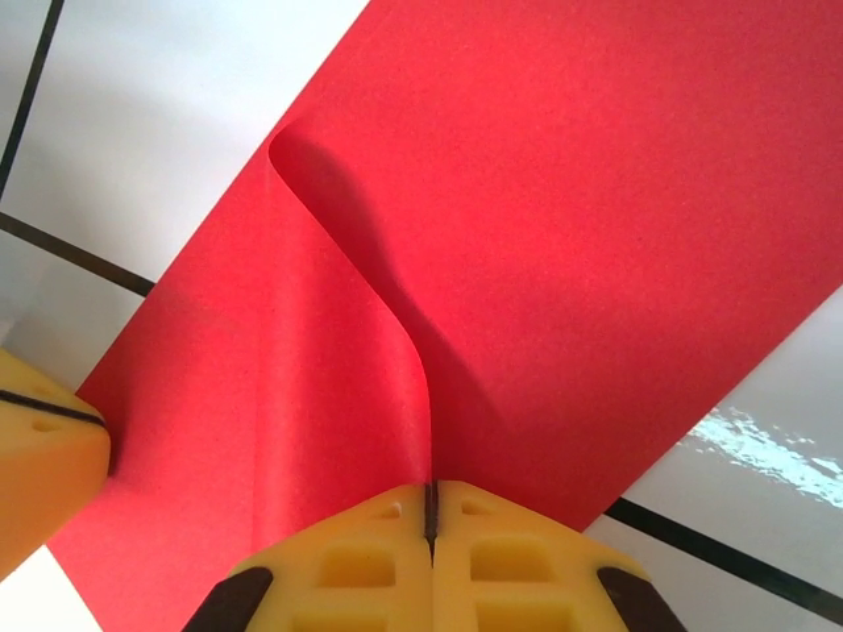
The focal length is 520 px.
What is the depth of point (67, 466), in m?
0.101
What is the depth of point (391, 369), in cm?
9.6
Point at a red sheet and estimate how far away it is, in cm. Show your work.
Pixel: (545, 217)
Opposite edges: (135, 316), (805, 316)
Size in the image = 805 - 135 = 670 px
Real size ≈ 12.8 cm
Depth = focal length × real size / size in the image = 520 × 12.8 / 670 = 9.9 cm
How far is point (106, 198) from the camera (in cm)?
11.8
